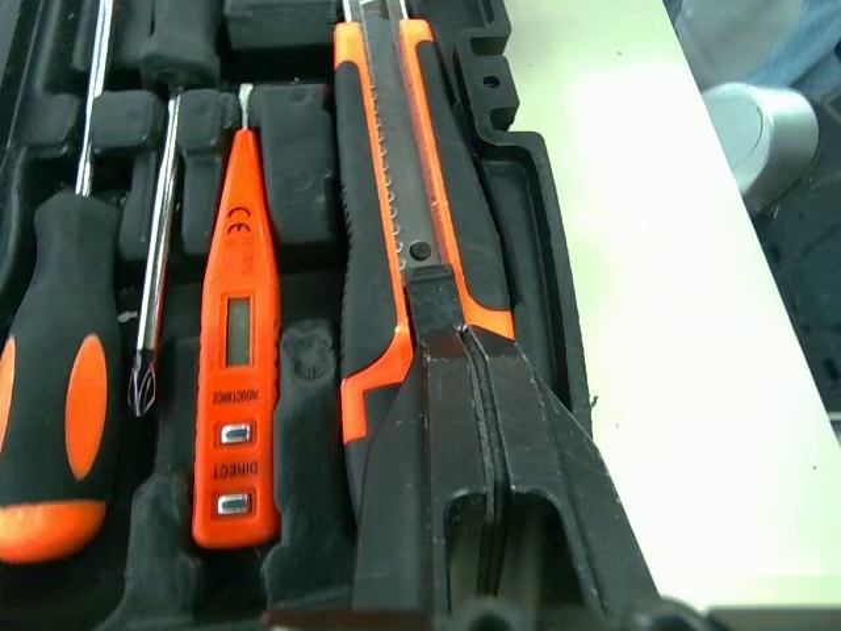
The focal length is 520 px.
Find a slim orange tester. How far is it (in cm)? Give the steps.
Pixel: (234, 356)
Edge pixels: (201, 316), (279, 316)
Size in the image = 279 - 201 = 78 px
Actual size ≈ 1.7 cm
Distance from the camera = focal length × actual size / size in the image = 520 × 1.7 / 78 = 11.3 cm
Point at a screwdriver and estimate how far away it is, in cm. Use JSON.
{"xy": [59, 381], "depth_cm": 11.0}
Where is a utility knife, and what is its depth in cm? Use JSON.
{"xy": [396, 237], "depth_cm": 12.1}
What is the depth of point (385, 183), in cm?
12.7
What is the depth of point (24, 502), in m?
0.101
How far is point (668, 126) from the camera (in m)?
0.178
